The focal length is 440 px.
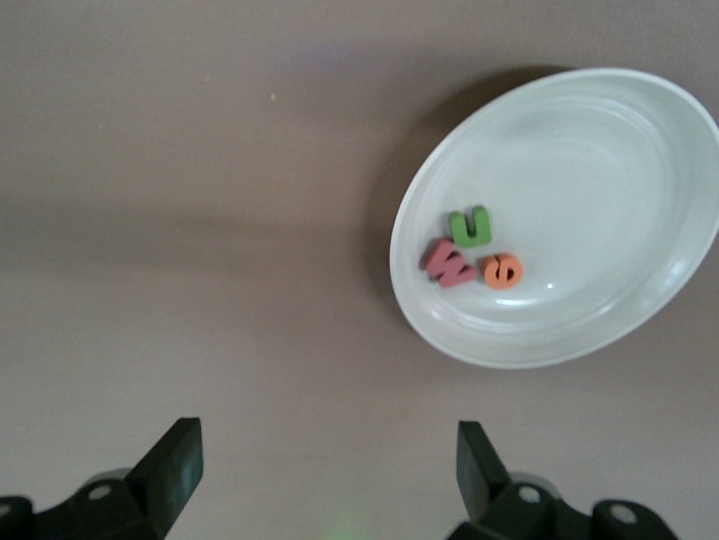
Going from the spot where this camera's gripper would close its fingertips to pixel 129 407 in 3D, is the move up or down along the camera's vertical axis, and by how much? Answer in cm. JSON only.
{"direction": "down", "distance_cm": 5.0}

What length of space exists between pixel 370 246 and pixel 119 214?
15.2 centimetres

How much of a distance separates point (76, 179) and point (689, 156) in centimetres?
34.5

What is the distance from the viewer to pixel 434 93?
0.231 m

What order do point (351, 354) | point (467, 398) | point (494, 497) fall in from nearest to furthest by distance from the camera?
point (494, 497), point (351, 354), point (467, 398)

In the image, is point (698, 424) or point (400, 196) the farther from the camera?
point (698, 424)

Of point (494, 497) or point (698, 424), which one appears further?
point (698, 424)

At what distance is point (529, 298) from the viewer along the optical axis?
0.306 metres

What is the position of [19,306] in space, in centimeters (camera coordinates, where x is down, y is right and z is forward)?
(2.3, -22.9, 28.7)

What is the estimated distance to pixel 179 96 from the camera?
8.80 inches

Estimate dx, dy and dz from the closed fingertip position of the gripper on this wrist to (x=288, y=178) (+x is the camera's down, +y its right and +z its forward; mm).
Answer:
(-114, -32, 88)

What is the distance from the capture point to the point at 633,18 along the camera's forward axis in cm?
21.7

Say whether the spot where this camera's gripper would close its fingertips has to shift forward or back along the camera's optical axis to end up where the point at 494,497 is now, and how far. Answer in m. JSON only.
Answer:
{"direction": "back", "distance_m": 0.054}

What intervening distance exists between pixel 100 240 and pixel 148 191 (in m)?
0.048

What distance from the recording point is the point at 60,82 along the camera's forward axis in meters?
0.216

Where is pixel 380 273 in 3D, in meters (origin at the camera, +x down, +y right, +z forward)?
(0.001, 0.012, 0.292)

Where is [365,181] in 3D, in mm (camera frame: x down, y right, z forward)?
(-53, 2, 256)

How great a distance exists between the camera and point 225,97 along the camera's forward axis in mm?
225

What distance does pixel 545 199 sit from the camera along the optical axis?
0.265m

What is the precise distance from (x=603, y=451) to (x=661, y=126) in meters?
0.328

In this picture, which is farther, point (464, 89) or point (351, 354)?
point (351, 354)

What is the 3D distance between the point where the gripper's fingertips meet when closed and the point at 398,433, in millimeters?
243

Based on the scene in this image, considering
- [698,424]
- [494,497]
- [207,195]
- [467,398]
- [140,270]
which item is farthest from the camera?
[698,424]

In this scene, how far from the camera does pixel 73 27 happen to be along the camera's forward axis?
20.4cm

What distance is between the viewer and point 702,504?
49.2 cm

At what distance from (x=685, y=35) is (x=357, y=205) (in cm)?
19.3

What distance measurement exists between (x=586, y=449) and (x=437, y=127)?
14.05 inches
